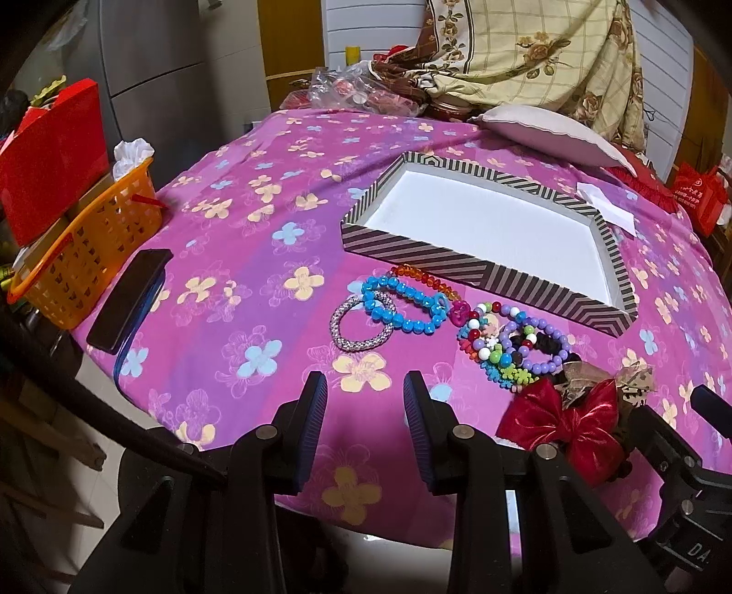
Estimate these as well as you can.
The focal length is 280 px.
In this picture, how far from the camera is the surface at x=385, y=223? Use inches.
12.8 in
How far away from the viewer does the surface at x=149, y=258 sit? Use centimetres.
29.7 cm
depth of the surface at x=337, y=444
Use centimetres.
17.8 cm
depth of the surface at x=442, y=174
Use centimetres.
40.0 cm
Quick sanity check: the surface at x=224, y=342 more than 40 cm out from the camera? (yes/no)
no
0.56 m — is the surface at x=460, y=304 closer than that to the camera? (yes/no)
yes
